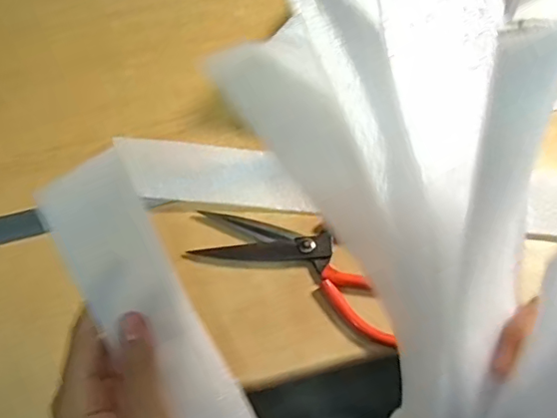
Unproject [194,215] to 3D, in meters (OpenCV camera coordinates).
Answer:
(-0.071, 0.007, 0.469)

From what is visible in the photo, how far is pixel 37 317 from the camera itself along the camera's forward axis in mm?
444

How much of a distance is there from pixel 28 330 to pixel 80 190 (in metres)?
0.203

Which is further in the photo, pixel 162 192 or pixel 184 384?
pixel 162 192

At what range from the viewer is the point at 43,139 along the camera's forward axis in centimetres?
52.6

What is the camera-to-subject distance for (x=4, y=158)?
0.515m

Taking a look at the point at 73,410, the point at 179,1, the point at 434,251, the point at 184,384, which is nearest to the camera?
the point at 434,251

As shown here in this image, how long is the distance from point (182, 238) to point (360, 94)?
0.267 m

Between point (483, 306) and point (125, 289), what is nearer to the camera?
point (483, 306)

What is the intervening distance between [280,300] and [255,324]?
0.028 meters

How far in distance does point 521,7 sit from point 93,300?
0.510 metres

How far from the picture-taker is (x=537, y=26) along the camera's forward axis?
0.565 meters

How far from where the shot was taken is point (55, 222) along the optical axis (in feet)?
0.940

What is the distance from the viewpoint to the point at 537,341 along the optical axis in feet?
0.761

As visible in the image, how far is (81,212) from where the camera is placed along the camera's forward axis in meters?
0.293

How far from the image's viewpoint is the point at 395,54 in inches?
8.95

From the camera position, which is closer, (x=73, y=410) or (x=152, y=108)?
(x=73, y=410)

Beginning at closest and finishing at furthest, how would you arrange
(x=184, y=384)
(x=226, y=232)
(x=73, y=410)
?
(x=73, y=410) → (x=184, y=384) → (x=226, y=232)

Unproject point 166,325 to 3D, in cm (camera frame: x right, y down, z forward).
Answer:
(-6.5, 6.8, 32.3)

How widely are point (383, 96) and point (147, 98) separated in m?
0.370

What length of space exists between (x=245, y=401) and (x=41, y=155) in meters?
0.314

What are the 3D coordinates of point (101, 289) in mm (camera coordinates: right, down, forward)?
(-95, 44, 299)

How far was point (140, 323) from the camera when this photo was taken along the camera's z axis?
11.87 inches
